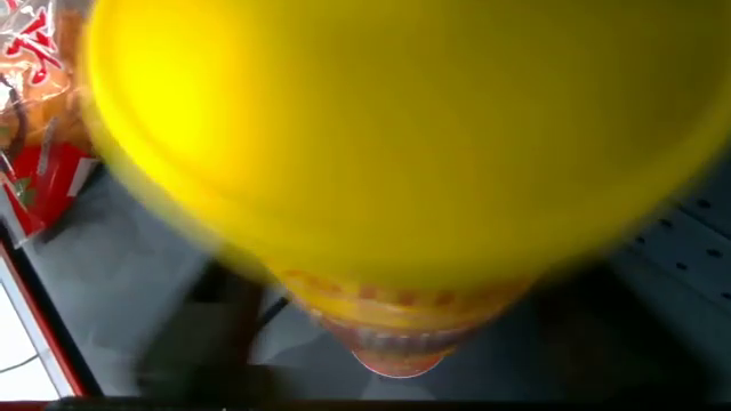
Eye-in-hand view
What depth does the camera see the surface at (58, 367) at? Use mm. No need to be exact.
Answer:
231
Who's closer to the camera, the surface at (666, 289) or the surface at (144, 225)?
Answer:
surface at (666, 289)
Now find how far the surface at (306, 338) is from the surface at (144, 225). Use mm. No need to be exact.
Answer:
146
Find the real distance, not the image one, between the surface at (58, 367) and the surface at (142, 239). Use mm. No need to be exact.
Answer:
88
